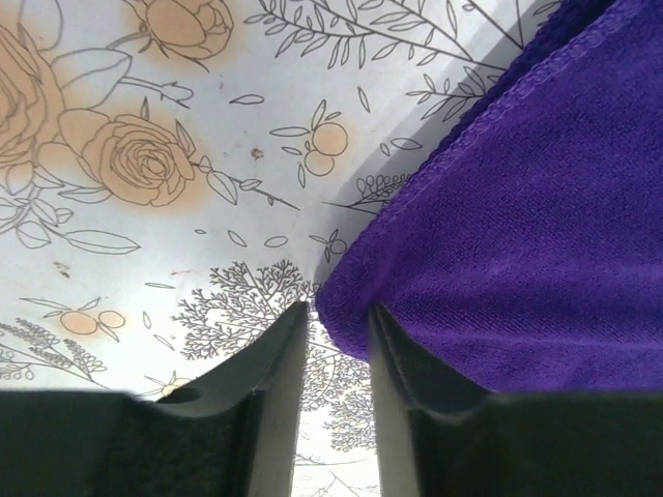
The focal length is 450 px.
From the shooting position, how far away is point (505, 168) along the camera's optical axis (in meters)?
0.131

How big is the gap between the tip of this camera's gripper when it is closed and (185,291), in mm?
51

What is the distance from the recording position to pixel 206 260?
0.473 ft

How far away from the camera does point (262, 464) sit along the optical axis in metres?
0.072

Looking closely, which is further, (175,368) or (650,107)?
(175,368)

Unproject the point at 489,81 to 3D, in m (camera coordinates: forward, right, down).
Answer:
(0.120, 0.043, -0.045)

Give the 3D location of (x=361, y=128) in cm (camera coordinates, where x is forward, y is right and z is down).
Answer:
(12.4, 0.8, -3.3)

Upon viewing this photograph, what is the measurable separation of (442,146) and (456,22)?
0.104ft

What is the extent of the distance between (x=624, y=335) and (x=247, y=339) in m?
0.140

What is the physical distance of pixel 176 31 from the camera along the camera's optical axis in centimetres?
10.6

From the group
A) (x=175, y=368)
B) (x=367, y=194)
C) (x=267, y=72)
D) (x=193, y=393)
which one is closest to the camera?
(x=193, y=393)

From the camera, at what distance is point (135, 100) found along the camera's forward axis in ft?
0.374

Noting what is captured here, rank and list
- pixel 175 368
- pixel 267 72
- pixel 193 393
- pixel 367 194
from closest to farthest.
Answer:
1. pixel 193 393
2. pixel 267 72
3. pixel 367 194
4. pixel 175 368

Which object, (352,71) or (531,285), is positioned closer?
(352,71)

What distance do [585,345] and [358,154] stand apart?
0.114 m

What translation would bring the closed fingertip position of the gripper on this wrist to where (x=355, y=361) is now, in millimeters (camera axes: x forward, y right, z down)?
(30, 8, 25)

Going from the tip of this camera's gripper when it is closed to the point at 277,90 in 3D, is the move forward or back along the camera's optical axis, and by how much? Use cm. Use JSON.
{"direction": "back", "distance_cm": 3.3}

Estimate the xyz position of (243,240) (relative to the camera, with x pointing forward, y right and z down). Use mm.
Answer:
(141, -27, -2)

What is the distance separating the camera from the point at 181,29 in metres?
0.106

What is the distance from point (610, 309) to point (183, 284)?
15.1 centimetres

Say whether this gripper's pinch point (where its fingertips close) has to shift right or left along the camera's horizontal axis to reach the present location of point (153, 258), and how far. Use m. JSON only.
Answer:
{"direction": "left", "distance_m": 0.058}

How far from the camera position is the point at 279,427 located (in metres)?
0.090

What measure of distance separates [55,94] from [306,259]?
0.081m

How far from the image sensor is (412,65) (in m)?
0.115

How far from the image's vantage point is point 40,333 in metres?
0.155

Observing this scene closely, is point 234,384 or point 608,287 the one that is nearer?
point 234,384

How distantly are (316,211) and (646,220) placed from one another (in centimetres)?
10.8
